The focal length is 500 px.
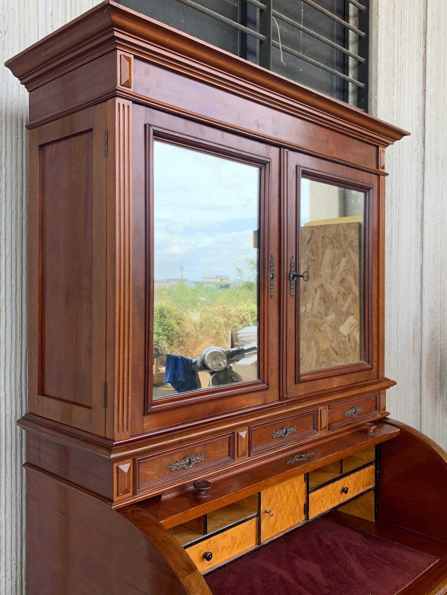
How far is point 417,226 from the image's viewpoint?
2.92 metres

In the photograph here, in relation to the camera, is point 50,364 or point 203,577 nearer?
point 203,577

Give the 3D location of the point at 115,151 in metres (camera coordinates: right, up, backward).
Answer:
(-0.24, 0.33, -1.12)

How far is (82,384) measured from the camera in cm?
122

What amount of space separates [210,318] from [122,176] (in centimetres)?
45

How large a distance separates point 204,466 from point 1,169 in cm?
102

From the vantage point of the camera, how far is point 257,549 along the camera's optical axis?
1.66 metres

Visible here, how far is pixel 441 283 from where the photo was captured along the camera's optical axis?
3.10 metres

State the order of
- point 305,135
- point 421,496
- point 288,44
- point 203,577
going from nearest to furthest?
point 203,577
point 305,135
point 421,496
point 288,44

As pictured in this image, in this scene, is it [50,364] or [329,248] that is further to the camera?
[329,248]

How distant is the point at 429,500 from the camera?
1902 millimetres

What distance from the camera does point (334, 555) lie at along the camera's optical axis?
177 centimetres

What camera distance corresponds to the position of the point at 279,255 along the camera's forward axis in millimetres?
1518

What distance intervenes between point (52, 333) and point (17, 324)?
22 cm

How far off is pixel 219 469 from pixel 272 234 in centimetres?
69

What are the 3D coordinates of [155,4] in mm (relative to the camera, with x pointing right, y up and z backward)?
(-246, 1060, -1804)

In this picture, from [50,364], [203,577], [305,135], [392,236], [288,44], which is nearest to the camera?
[203,577]

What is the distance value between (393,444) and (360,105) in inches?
68.1

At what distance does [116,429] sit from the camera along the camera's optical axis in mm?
1128

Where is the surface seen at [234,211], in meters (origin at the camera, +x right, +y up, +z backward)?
(0.03, 0.24, -1.40)

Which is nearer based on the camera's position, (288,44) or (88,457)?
(88,457)

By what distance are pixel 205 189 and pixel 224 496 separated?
797 mm

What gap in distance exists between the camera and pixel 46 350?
53.2 inches
